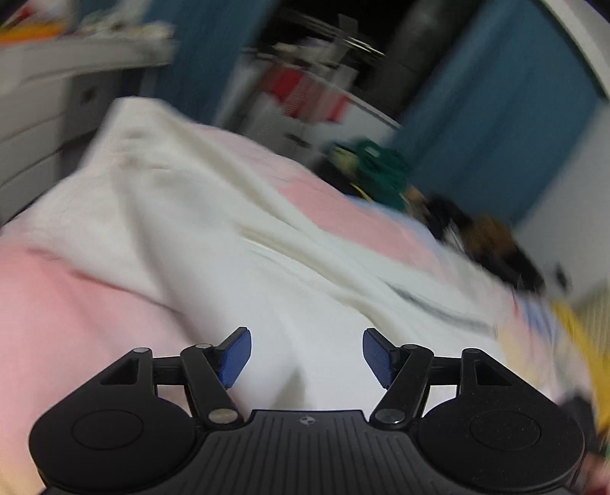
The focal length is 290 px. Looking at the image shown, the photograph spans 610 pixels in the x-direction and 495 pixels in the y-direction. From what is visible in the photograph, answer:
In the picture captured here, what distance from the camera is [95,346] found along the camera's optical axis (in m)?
0.170

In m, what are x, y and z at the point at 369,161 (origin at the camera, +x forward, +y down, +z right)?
(1.445, -0.559, 0.339)

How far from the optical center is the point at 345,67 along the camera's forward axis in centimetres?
104.1

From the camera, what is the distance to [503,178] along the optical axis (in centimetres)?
175.2

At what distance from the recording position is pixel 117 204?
0.257m

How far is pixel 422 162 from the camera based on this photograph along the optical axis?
5.783 ft

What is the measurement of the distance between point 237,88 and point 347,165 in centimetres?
92.2

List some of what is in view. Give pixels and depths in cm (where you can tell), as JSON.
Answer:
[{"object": "bed", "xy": [65, 305], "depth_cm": 17.4}, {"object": "white garment", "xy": [198, 213]}]

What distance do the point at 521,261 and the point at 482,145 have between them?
923 mm

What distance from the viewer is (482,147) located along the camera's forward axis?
5.401ft

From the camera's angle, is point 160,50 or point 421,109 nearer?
point 160,50

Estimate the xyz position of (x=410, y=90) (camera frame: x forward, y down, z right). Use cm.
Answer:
(165.5, -124.1, 74.1)

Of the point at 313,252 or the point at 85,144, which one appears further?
the point at 85,144

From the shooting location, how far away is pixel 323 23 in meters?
1.616

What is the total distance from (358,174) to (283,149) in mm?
468

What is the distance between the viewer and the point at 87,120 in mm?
1312

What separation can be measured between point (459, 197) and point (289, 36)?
1912 mm
